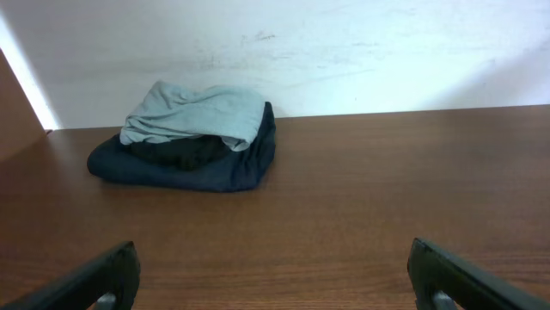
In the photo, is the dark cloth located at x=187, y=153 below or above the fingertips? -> Above
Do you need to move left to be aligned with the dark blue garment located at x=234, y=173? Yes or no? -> Yes
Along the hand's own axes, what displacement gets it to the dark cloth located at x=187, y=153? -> Left: 12.8 cm; down: 10.4 cm; forward: 29.4 cm
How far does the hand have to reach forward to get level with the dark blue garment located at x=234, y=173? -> 27.4 cm
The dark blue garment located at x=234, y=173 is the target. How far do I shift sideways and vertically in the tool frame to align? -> Left: 6.0 cm; down: 12.5 cm
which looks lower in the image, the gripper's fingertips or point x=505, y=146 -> The gripper's fingertips
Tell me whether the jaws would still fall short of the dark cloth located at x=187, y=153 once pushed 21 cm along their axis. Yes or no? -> Yes
